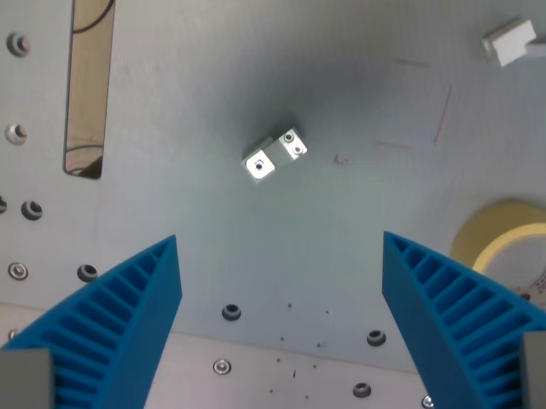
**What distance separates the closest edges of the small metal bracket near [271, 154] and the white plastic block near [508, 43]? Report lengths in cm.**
15.3

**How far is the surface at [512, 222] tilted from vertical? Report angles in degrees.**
3

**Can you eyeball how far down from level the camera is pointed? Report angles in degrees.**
70

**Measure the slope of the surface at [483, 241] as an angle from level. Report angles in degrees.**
89

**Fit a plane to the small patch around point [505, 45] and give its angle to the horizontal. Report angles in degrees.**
3

